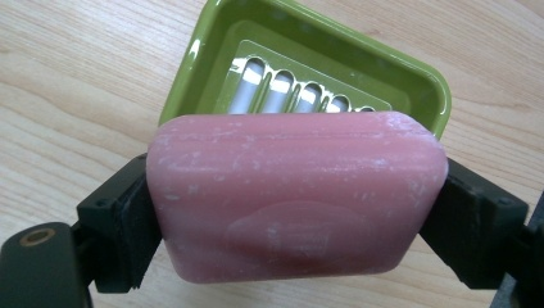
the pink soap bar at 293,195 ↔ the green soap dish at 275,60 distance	0.106m
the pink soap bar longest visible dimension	0.066m
